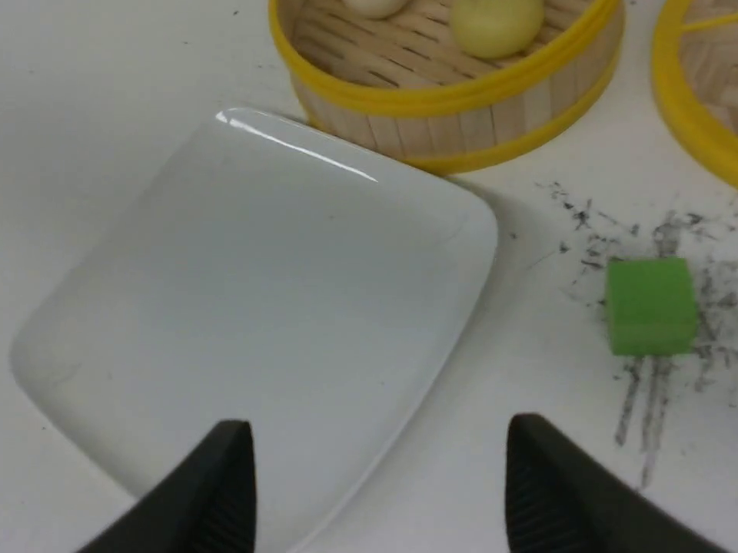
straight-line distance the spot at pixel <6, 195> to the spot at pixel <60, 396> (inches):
8.0
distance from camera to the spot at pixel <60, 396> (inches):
16.3
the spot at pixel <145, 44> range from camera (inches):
23.2
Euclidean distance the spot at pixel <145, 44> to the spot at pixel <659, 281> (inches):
18.1
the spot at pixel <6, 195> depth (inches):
21.0
